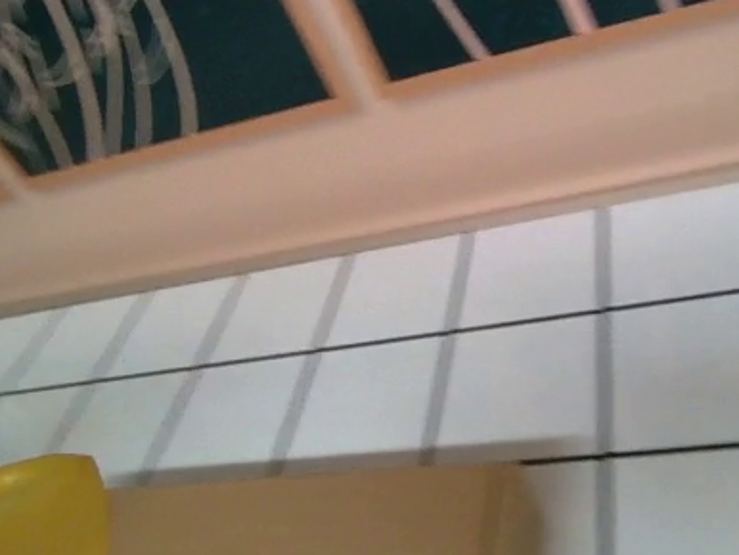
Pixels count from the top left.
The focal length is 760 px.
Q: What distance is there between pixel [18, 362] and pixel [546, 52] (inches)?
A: 20
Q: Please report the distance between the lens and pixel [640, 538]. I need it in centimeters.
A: 34
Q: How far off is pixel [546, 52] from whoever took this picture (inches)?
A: 19
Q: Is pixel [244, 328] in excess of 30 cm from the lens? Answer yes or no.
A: yes
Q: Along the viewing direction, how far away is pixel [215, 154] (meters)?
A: 0.62
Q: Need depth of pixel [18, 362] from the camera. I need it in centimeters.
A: 69
